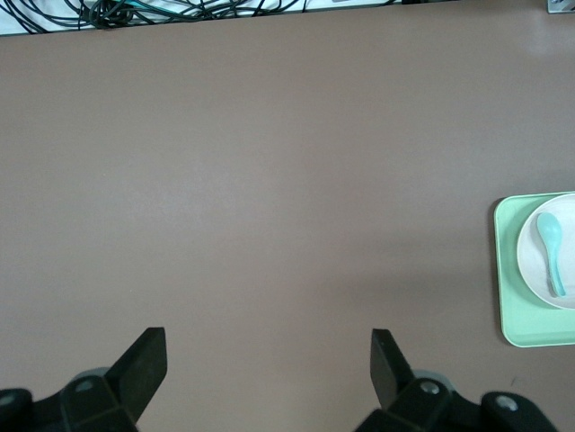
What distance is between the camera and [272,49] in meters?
0.616

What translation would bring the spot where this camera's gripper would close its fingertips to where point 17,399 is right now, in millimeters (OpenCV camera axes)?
(-66, -12, -67)

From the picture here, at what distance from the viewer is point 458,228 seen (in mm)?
610

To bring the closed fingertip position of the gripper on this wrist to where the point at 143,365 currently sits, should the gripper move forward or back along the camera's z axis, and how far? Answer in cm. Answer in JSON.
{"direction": "back", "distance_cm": 3.7}

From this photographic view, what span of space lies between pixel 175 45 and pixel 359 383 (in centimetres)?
68.8

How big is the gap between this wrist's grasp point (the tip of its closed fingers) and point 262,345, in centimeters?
48.6

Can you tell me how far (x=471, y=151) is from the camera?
0.608m

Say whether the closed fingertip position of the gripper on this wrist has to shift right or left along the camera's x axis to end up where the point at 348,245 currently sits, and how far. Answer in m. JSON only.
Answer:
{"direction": "right", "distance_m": 0.112}

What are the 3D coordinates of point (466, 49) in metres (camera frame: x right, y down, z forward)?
(0.310, -0.300, 0.607)

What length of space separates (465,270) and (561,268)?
0.521 ft

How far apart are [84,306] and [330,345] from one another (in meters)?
0.452

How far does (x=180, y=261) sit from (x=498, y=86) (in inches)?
25.27

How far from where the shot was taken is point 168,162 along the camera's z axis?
62.4 cm

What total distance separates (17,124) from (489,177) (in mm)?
854

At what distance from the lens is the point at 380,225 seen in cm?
61.4

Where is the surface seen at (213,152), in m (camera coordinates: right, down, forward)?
(-0.137, -0.120, 0.621)

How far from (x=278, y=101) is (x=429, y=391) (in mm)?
581

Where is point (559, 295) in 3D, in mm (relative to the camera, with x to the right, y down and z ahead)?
(463, 130, 593)

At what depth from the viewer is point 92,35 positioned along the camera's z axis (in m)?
0.625

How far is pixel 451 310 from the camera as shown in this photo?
611 millimetres

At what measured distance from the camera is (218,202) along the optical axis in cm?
62.3

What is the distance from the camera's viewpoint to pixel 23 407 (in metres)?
0.096
